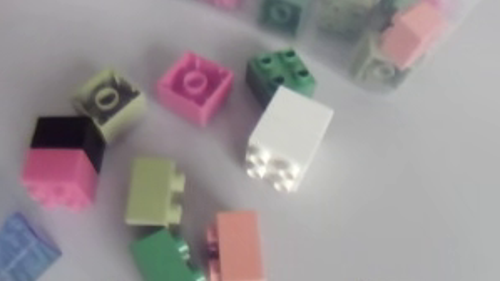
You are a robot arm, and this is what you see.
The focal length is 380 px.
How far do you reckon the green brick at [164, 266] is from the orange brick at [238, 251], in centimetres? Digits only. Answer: 3.2
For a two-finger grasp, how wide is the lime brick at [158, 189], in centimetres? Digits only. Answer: 2.4
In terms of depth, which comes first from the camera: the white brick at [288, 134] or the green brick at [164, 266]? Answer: green brick
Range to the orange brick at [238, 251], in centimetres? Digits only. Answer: 16.1
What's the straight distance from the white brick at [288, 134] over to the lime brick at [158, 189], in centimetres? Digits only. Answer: 6.9
